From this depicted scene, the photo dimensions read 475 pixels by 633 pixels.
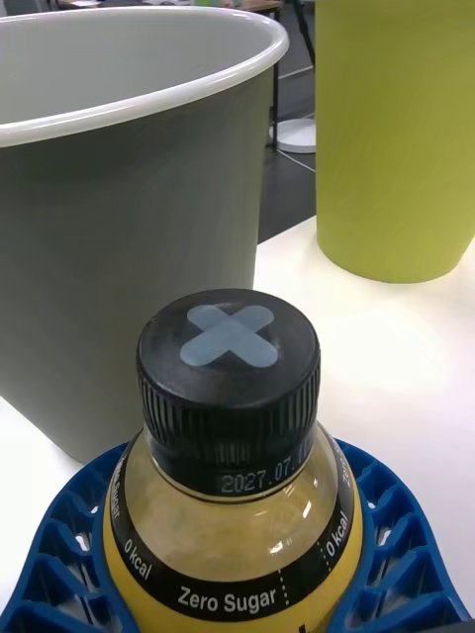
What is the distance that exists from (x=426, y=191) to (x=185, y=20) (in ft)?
0.698

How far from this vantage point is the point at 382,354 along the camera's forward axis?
0.325 m

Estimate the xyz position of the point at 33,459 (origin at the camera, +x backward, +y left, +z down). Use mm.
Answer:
(-274, 144, 100)

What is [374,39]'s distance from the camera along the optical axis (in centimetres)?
24.8

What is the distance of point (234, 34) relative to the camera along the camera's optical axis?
19.3cm

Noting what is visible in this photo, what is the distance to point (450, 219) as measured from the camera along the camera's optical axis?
1.082ft

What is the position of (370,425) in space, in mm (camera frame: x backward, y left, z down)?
(-280, -97, 77)

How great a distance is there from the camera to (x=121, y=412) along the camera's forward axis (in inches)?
7.76

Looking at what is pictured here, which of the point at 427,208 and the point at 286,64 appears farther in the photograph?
the point at 286,64

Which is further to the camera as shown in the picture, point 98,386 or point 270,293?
point 270,293

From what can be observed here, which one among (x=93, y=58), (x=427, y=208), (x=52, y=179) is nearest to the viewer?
(x=52, y=179)

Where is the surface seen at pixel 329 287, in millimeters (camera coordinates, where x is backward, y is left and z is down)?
(-388, -93, -31)

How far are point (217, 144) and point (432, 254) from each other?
0.301 m

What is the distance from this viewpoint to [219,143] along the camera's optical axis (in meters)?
0.125

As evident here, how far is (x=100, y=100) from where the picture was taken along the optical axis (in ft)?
0.826

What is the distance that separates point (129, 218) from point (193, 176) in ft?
0.081

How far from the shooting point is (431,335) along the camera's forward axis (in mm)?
337

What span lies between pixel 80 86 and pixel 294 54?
11.576 ft

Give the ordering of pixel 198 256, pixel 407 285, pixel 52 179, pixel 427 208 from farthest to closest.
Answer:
1. pixel 407 285
2. pixel 427 208
3. pixel 198 256
4. pixel 52 179

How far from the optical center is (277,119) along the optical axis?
2.609 metres

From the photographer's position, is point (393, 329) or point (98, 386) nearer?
point (98, 386)

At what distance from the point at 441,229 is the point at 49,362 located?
1.072ft

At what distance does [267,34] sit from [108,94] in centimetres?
13.3
